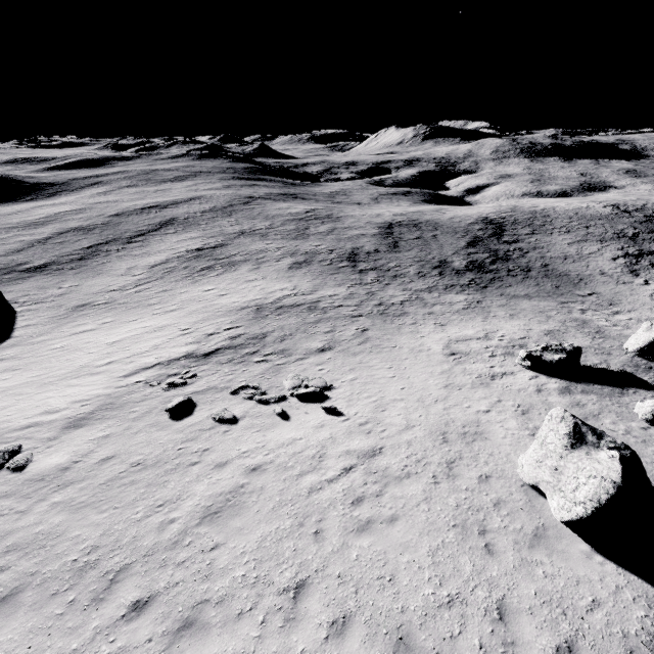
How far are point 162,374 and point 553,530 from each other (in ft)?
58.9

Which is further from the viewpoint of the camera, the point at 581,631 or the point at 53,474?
the point at 53,474

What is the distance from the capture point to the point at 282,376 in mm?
17625

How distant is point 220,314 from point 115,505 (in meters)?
19.2

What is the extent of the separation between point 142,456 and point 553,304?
3748 centimetres

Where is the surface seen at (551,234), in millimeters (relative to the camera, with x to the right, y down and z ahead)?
(36290, -14963, 52906)

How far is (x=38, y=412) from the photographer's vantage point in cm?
1449

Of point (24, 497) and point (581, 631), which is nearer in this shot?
point (581, 631)

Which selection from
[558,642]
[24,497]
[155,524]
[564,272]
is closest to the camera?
[558,642]

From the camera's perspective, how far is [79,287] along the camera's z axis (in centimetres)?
4125

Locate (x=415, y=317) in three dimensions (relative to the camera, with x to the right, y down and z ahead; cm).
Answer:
(733, -81, 2712)

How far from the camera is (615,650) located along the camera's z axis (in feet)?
19.6

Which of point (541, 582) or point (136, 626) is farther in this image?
point (541, 582)

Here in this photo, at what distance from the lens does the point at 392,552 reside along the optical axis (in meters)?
7.72

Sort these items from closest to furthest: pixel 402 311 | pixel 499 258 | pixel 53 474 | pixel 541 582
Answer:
pixel 541 582
pixel 53 474
pixel 402 311
pixel 499 258

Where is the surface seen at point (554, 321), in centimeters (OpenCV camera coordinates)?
(1986, -49, 2856)

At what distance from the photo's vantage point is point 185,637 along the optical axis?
20.5 ft

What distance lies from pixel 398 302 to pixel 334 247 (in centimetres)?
2028

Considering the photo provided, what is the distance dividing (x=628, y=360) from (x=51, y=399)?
3230 cm

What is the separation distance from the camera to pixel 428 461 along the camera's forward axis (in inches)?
419

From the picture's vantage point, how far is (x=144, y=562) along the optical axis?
764 cm

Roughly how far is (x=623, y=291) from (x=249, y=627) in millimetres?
46322

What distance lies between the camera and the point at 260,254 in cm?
4600
